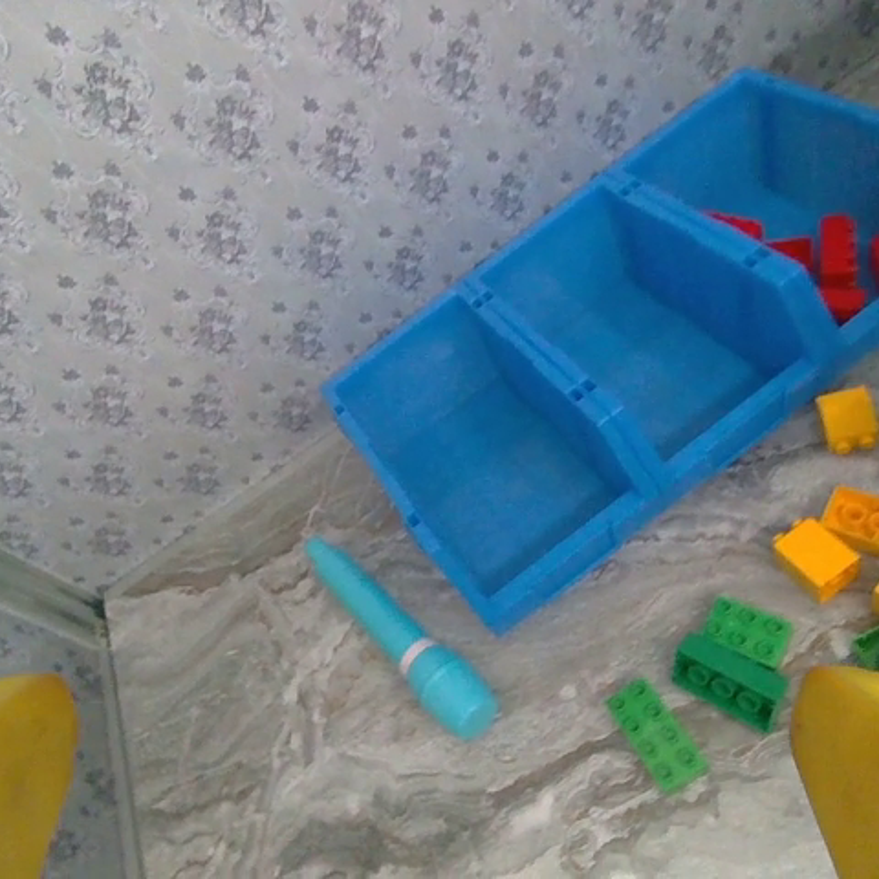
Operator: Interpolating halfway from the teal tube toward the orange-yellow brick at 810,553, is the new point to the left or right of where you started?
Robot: Right.
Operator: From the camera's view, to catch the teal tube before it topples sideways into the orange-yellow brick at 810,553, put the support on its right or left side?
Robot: Right.
